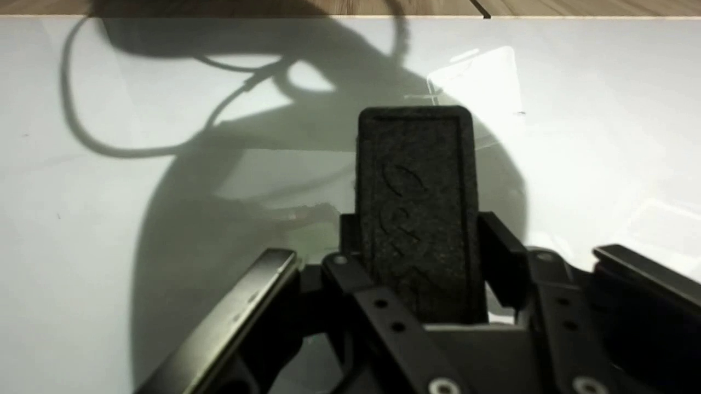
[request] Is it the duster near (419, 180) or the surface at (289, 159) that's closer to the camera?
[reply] The duster near (419, 180)
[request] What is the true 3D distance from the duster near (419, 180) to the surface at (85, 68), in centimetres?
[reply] 40.0 cm
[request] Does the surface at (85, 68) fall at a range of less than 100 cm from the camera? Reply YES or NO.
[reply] YES
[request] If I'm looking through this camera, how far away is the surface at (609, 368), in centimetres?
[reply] 7.3 cm
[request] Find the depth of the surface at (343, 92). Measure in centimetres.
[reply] 38.0 cm
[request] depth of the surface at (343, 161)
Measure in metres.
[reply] 0.304 m
